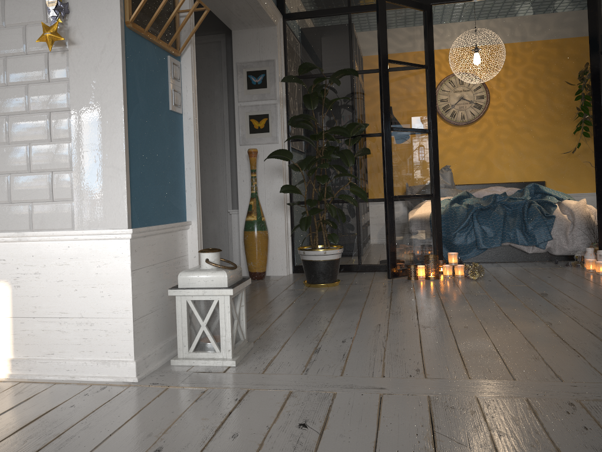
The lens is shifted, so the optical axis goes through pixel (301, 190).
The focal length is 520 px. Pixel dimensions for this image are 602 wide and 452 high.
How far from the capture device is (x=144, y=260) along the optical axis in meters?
2.15

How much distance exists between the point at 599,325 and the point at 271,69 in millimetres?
3219

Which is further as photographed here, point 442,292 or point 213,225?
point 213,225

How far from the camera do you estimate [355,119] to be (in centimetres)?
466

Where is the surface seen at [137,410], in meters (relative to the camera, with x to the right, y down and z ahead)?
(-0.55, 0.74, 1.75)

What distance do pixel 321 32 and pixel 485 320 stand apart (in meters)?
3.00

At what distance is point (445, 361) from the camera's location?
6.97 feet

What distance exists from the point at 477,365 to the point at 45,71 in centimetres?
209

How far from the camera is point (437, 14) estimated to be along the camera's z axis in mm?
6708

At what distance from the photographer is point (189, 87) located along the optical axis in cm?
260

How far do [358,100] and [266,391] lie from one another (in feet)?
10.7

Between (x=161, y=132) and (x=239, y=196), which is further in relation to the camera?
(x=239, y=196)

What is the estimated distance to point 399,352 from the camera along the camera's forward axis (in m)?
2.26

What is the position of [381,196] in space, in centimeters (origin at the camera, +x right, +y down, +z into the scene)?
(71, 5, 462)

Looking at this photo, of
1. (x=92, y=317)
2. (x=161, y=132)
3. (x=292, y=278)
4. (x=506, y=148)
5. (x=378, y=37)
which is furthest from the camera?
(x=506, y=148)

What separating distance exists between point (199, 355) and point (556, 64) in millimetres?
6415

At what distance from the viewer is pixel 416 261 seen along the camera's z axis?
4335mm

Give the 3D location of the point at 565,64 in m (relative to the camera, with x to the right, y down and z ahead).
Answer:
(3.46, -1.65, 6.80)

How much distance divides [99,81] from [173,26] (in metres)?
0.62

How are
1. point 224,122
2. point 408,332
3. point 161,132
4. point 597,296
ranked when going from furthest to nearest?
point 224,122
point 597,296
point 408,332
point 161,132

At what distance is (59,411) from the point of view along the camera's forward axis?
69.6 inches

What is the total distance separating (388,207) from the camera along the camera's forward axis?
4.16 meters

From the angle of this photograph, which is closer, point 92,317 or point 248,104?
point 92,317
